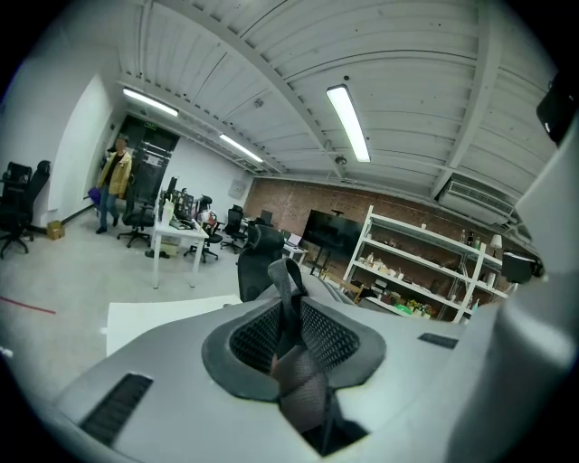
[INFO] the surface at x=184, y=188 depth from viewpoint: 3.44 metres
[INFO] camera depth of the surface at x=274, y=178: 4.54 metres
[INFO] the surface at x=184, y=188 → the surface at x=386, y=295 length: 5.58 metres
